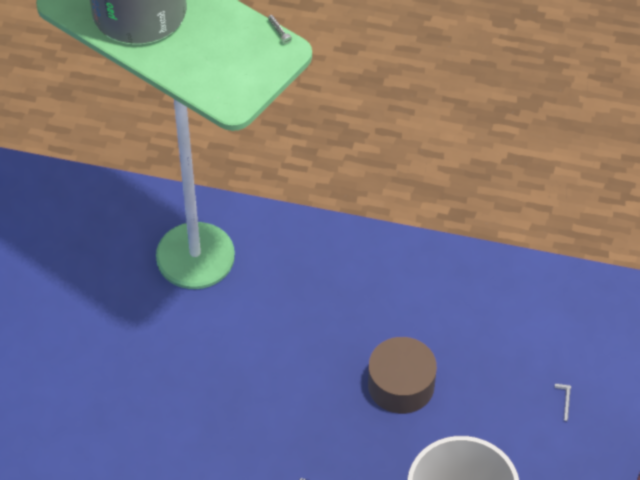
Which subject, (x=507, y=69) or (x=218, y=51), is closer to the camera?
(x=218, y=51)

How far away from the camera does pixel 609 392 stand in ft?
4.56

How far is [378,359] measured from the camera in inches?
54.05

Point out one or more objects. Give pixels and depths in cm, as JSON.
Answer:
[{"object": "cap", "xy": [402, 375], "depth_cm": 136.5}]

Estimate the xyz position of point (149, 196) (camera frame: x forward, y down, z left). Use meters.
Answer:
(1.499, -0.037, 0.144)

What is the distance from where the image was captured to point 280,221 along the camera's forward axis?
58.43 inches

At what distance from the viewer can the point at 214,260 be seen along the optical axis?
1.45 metres

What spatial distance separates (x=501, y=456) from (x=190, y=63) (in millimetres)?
353

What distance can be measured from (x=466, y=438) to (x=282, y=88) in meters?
0.28

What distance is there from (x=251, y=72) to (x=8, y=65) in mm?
1324

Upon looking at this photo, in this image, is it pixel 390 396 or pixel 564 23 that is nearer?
pixel 390 396

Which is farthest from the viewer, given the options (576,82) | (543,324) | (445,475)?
(576,82)

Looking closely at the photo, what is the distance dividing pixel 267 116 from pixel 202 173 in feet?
0.42

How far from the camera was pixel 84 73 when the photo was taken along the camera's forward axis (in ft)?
8.06

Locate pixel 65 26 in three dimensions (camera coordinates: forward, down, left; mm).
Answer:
(1229, -148, 176)

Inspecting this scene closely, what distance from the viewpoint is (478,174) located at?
2.36 meters

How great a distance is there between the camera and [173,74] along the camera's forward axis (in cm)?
120.4

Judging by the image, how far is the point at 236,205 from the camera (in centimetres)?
149.3
